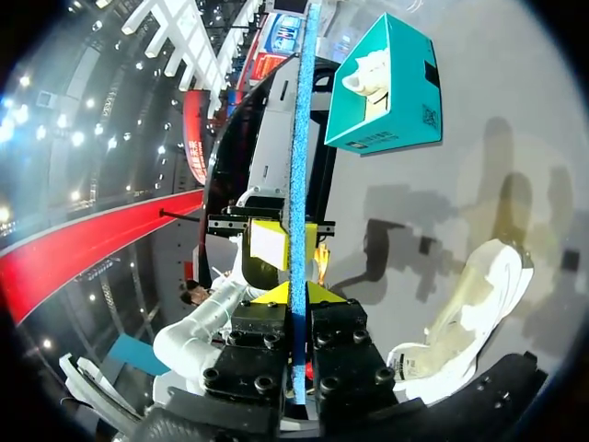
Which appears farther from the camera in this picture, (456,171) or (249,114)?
(249,114)

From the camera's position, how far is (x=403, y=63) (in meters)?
0.247

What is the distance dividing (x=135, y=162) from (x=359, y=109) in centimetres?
663.4

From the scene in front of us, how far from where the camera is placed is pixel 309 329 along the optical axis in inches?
3.31

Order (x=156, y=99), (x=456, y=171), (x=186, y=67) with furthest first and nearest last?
(x=186, y=67) → (x=156, y=99) → (x=456, y=171)

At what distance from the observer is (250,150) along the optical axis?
2467mm

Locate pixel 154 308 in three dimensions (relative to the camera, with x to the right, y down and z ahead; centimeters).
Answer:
(-565.0, 382.1, 548.8)

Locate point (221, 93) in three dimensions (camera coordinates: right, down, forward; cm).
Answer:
(-277.3, -437.2, 582.9)

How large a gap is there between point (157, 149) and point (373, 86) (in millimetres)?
7117

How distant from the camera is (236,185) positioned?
2555 mm

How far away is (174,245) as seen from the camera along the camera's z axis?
592.3cm

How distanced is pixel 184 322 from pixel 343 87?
0.903 m

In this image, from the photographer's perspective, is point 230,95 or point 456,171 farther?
point 230,95

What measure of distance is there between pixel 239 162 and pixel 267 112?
2.494ft

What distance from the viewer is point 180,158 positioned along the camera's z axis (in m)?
6.121

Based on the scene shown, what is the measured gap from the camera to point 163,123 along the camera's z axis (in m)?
5.041

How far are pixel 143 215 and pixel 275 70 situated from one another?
5812mm

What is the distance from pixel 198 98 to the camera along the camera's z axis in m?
5.481

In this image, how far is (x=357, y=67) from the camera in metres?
0.487

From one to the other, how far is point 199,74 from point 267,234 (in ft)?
27.564

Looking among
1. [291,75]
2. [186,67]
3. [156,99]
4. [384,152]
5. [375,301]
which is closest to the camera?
[375,301]

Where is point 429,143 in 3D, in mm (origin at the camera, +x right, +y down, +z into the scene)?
(282, -147, 326)

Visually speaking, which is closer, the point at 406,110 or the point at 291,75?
the point at 406,110
